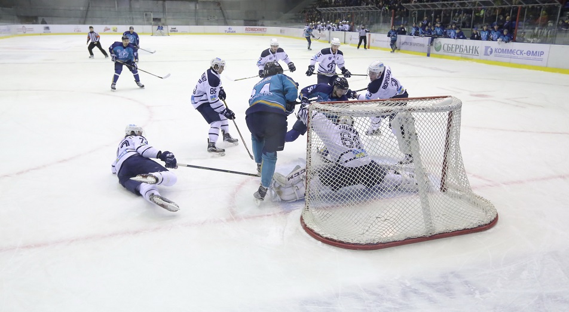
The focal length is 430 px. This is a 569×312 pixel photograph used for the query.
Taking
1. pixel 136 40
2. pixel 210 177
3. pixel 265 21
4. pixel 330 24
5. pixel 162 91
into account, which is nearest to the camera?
pixel 210 177

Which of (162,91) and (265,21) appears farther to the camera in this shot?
(265,21)

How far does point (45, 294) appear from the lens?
225 cm

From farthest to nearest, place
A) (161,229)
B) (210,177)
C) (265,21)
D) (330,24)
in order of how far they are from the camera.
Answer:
(265,21)
(330,24)
(210,177)
(161,229)

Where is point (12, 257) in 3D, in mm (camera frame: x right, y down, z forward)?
(-1643, 613, 2586)

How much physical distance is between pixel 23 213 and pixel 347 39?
19321mm

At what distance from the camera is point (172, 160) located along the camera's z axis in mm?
3289

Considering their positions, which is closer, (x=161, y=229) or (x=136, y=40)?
(x=161, y=229)

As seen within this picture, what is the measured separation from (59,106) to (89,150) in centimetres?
279

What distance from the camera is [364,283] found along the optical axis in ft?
7.68

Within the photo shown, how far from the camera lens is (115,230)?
2.92 metres

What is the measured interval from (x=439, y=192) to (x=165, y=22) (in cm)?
2832

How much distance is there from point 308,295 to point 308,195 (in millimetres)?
912

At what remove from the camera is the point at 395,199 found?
309cm

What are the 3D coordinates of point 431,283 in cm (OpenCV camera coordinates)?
(81, 70, 235)

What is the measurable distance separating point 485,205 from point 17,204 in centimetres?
353

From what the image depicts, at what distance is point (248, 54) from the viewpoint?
15664 millimetres

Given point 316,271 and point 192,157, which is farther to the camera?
point 192,157

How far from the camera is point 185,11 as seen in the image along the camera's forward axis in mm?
32656

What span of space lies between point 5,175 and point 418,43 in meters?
14.7

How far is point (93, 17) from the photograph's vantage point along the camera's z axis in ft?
94.5

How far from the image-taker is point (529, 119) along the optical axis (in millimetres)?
6129

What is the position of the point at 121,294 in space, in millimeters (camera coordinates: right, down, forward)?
(-860, 731, 2250)
